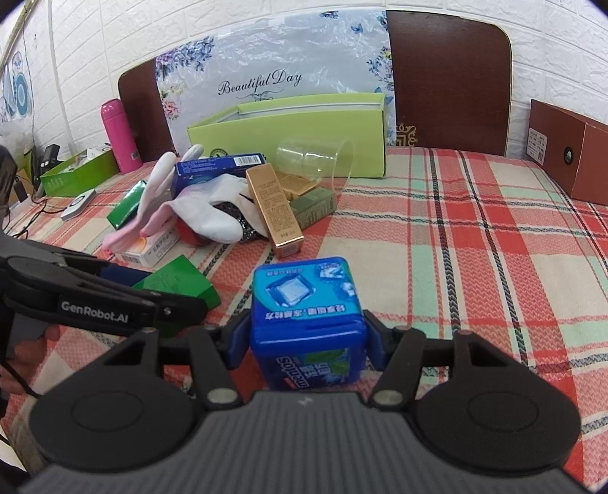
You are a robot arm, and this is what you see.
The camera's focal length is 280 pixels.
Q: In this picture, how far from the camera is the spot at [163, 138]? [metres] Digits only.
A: 0.579
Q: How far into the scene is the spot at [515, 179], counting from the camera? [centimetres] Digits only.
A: 30.5
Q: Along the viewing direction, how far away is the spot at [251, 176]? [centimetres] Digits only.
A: 24.1
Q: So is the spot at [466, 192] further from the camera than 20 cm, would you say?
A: Yes.
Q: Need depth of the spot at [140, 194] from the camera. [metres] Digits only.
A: 0.273
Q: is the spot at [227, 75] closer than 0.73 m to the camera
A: Yes.
